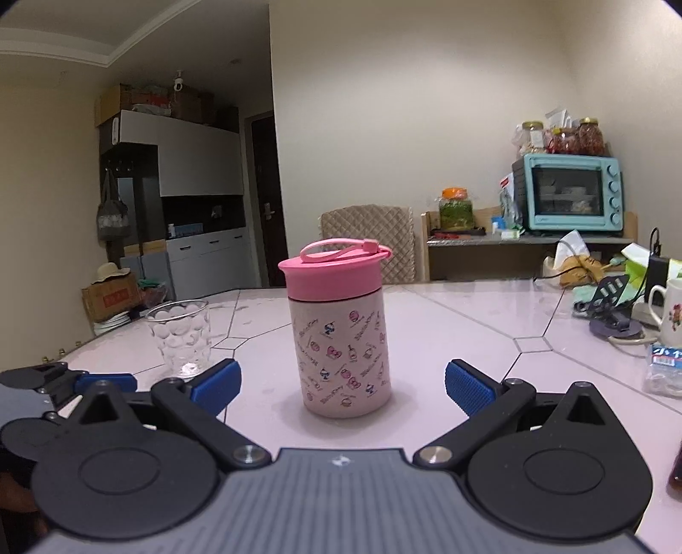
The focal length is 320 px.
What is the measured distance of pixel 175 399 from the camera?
0.076 m

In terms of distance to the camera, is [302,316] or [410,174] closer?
[302,316]

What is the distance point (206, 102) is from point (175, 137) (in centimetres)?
56.4

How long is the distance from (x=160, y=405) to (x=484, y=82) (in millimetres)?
1616

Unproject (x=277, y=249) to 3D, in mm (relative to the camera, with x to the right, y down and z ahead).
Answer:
(-681, -403, 3245)

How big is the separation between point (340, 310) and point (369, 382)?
70mm

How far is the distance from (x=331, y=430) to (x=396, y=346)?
0.594 feet

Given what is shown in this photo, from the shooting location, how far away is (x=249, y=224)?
3.205m

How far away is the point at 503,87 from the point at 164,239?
96.44 inches

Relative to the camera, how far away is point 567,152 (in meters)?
0.906

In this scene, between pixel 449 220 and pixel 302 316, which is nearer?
pixel 302 316

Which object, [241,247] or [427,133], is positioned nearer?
[427,133]

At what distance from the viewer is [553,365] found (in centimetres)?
28.7

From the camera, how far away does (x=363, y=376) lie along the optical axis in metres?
0.256

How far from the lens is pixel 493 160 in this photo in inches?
48.01

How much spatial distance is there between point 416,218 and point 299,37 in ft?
3.981

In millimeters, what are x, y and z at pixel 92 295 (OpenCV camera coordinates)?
(-1617, 52, 1584)

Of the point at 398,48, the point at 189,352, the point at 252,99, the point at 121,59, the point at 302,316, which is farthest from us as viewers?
the point at 252,99

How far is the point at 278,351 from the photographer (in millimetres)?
423

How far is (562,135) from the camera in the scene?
35.43 inches

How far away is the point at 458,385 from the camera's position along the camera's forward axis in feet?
0.389

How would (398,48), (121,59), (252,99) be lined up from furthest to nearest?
(252,99) > (121,59) > (398,48)

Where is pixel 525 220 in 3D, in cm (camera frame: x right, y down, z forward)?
(70.0, -25.8, 105.3)
